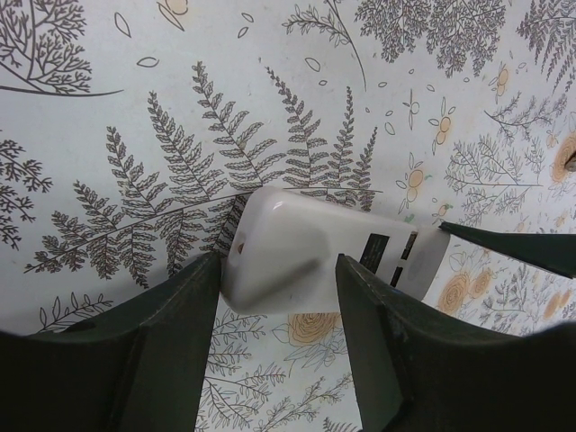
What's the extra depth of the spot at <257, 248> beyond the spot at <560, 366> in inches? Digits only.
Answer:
3.9
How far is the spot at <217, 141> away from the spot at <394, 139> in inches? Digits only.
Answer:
4.0
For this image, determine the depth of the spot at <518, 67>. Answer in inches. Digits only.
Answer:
9.1
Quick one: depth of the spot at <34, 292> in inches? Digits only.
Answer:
4.6
